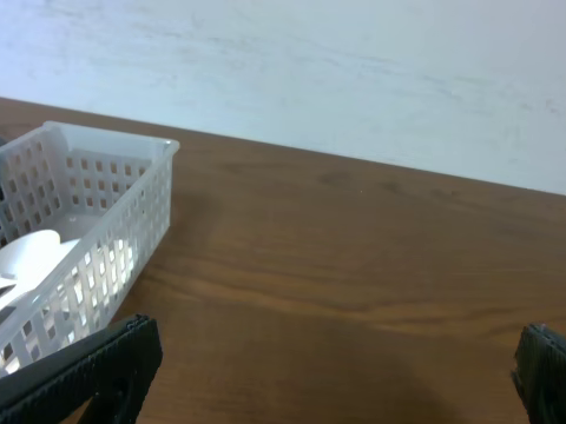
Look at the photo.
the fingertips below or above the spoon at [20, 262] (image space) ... Below
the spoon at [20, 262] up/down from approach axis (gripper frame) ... Down by 4 in
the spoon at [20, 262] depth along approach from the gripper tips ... 7 in
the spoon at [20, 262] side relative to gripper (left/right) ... Left
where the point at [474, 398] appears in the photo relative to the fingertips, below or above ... Below
